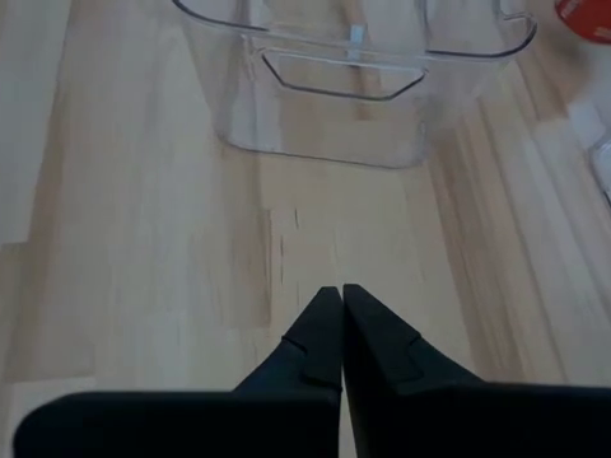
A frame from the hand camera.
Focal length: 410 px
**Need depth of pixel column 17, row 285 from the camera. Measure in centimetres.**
22.3

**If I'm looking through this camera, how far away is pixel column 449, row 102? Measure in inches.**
12.1

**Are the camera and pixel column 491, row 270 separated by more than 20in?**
nope

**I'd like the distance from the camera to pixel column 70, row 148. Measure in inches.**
10.3

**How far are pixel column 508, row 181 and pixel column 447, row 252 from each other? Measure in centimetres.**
7.3

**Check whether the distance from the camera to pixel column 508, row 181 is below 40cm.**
yep

